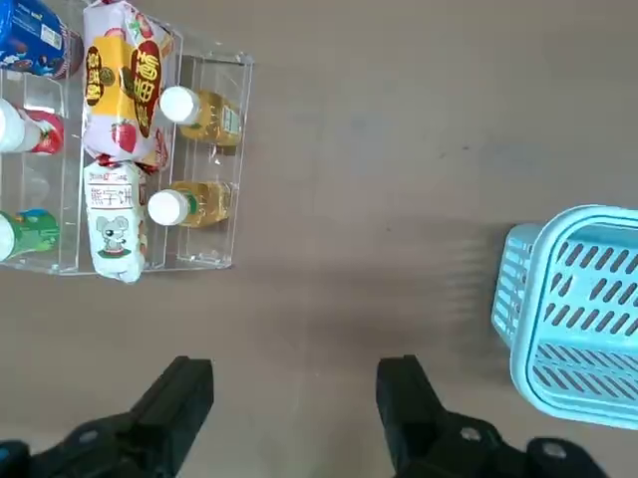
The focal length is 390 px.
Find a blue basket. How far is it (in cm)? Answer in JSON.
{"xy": [565, 301], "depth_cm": 57.8}
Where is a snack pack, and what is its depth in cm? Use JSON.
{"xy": [132, 60], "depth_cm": 42.1}
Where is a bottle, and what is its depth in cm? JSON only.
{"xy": [206, 119], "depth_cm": 45.3}
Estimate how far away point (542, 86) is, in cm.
54.2
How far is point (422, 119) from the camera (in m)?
0.56
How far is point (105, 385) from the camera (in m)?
0.65
